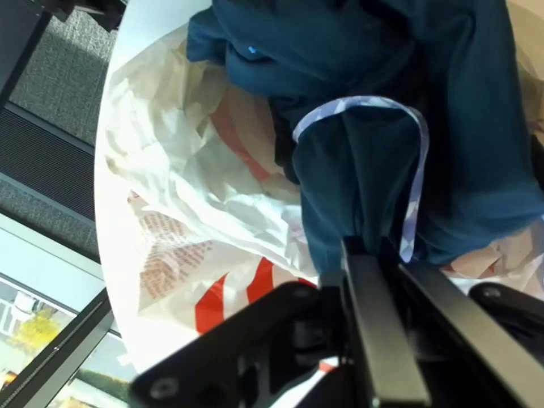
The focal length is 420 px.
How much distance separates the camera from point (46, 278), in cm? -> Approximately 142.2 cm.
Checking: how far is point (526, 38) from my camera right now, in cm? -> Approximately 30.5 cm.
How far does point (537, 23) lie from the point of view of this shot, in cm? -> Approximately 30.4 cm.
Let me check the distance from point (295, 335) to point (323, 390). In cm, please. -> Approximately 2.9 cm.
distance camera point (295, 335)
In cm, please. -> Approximately 11.4 cm.
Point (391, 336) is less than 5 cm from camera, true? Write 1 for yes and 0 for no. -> 0
